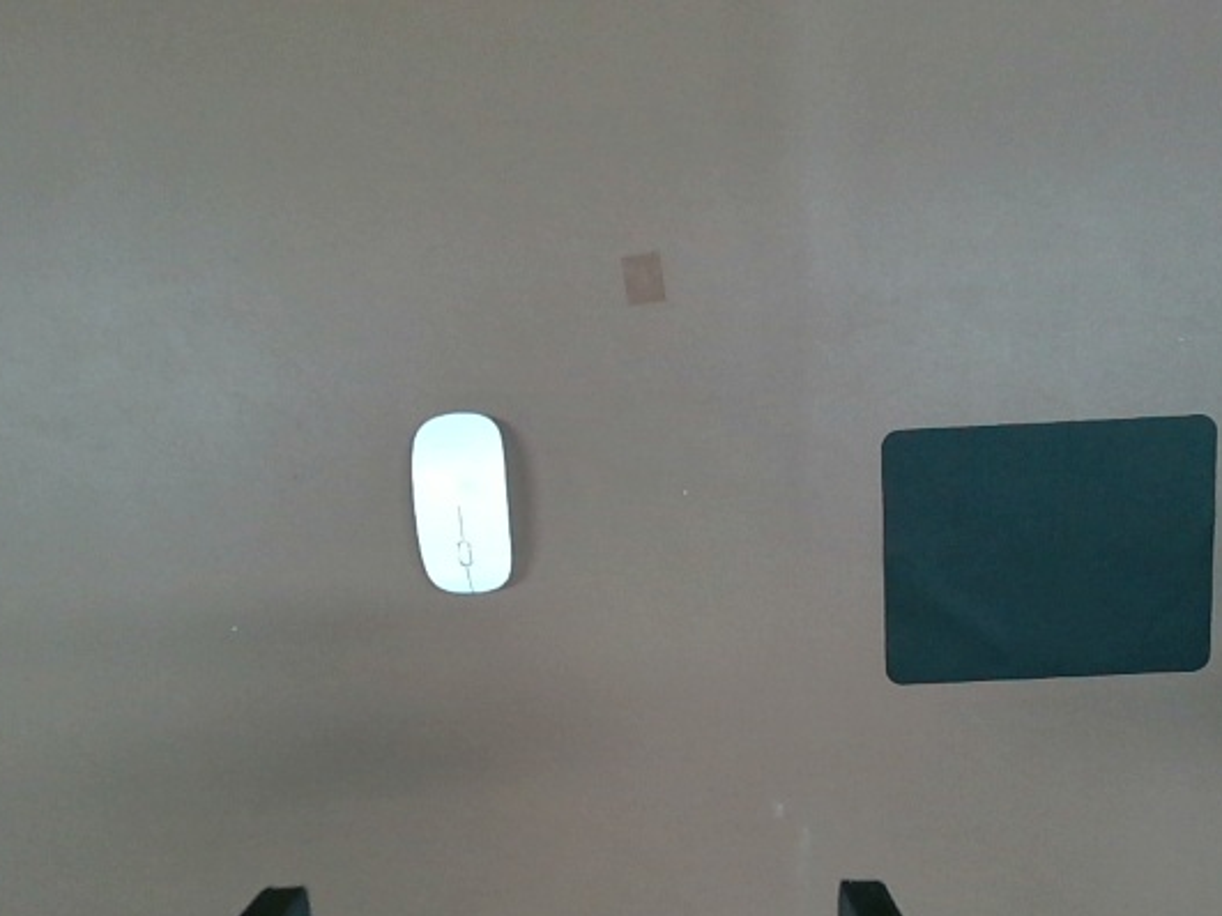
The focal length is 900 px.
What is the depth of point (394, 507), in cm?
56.2
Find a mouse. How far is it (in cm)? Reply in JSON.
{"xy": [461, 505], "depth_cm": 54.6}
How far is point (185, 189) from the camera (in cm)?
53.5
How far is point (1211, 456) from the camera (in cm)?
53.7
